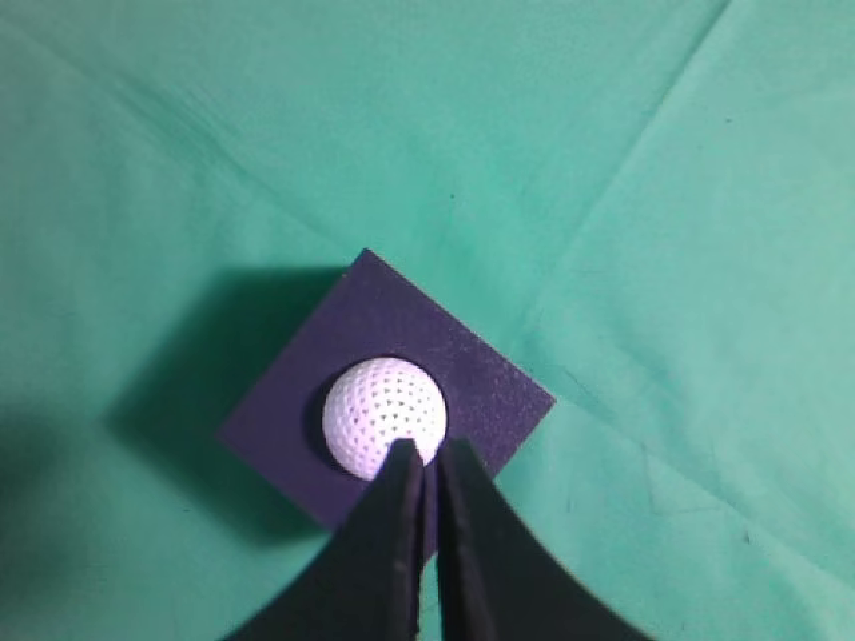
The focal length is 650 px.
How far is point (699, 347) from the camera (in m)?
0.31
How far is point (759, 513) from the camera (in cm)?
30.3
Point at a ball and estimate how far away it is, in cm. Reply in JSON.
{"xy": [384, 417], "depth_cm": 21.0}
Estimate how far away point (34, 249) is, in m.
0.32
